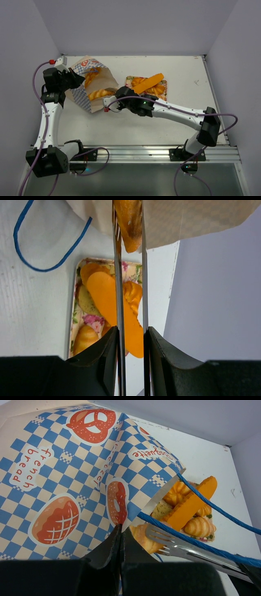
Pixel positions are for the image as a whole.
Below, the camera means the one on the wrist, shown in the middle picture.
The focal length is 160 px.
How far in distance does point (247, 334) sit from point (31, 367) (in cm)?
62.4

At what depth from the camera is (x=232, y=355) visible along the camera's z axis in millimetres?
560

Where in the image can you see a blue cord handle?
(48, 270)

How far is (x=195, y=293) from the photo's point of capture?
1.977 ft

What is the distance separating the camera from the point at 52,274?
0.275m

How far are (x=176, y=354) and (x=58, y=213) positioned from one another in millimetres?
277

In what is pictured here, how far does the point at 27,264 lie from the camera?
0.242 m

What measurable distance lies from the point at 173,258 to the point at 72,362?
22.27 inches

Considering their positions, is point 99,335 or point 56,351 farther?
point 99,335

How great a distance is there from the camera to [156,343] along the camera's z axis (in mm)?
94

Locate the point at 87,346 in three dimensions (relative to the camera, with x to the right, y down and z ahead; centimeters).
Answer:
(-9.7, 9.6, 33.9)

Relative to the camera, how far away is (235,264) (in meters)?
0.491

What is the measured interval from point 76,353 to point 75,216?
0.270 metres

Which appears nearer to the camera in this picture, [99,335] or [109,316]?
[109,316]

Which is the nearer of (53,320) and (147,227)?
(147,227)

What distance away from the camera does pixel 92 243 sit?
0.314 metres

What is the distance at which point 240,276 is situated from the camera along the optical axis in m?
0.489

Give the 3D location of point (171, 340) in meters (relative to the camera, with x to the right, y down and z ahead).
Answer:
(0.172, 0.183, 0.731)
